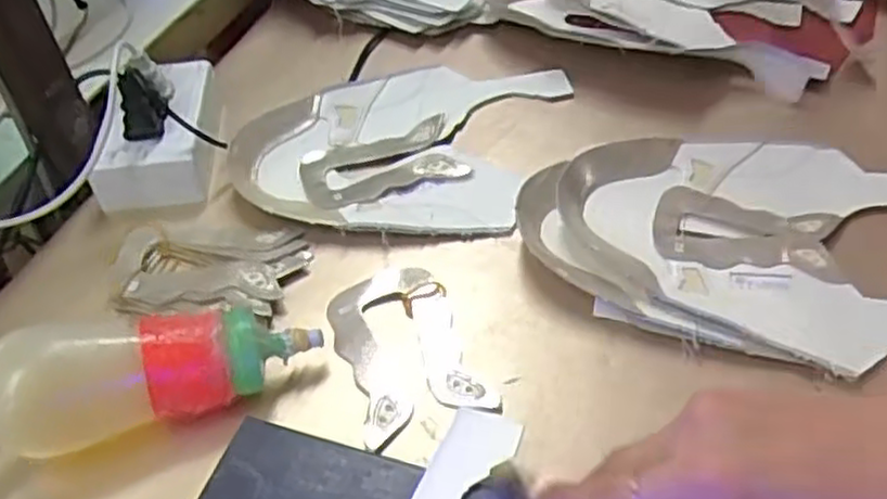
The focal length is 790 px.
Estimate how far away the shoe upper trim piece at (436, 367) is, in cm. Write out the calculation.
Endpoints: (348, 287), (398, 433)
Physical size ~ 8.7 cm
Apparent size = sqrt((398 - 348)**2 + (433 - 287)**2) = 154 px
Distance from the camera = focal length * physical size / apparent size = 790 * 8.7 / 154 = 44.6 cm
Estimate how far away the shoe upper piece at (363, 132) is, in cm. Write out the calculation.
Endpoints: (230, 180), (571, 86)
Physical size ~ 24.8 cm
Apparent size = sqrt((571 - 230)**2 + (180 - 86)**2) = 354 px
Distance from the camera = focal length * physical size / apparent size = 790 * 24.8 / 354 = 55.3 cm
